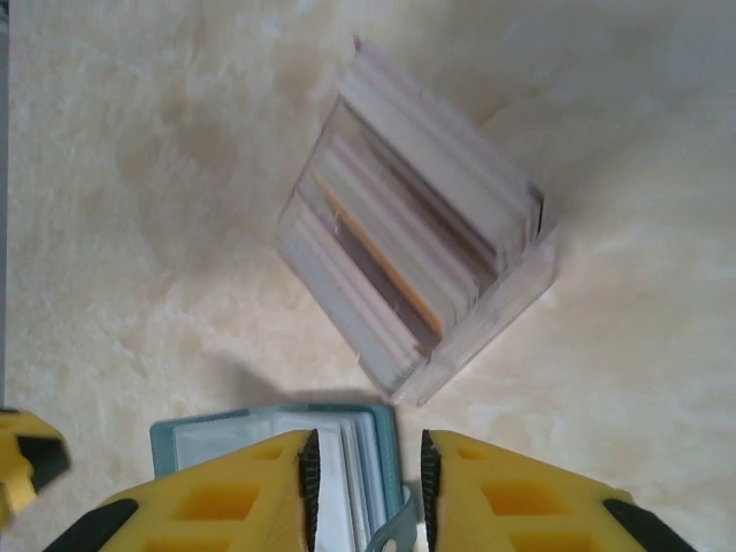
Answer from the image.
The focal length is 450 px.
(1) Can you tell how far pixel [45, 344] is from the camera? Don't use digits.
Solution: Forty-nine centimetres.
(2) Using depth, how far is pixel [462, 285] from pixel [45, 344]? Don't use digits.
Solution: Fifty-one centimetres.
(3) Pixel [499, 453] and pixel [407, 78]: which of them is farther from the lens?
Solution: Pixel [407, 78].
(4) What is the distance between pixel [351, 450] and pixel [511, 329], measured point to point? Don't use digits.
Solution: Ten centimetres.
